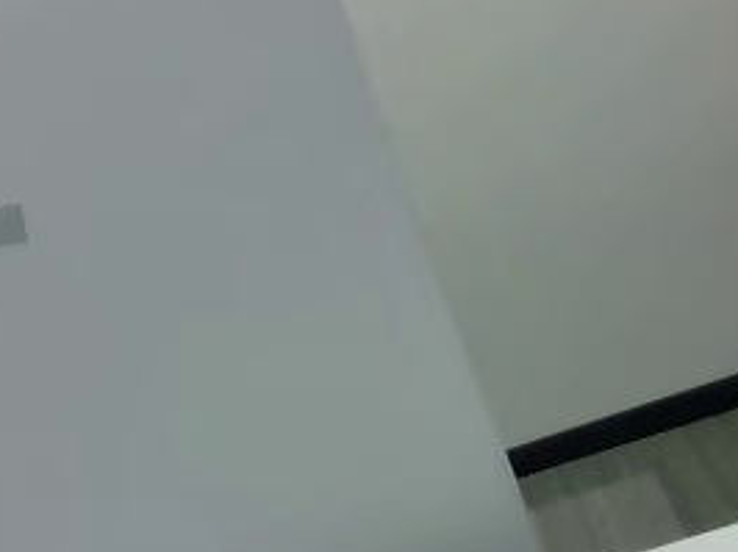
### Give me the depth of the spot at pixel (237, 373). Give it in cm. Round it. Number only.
87

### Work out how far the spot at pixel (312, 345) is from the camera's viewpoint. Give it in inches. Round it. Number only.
34

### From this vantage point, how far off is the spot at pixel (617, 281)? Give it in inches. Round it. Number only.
85

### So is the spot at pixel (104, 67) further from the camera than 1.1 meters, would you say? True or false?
False

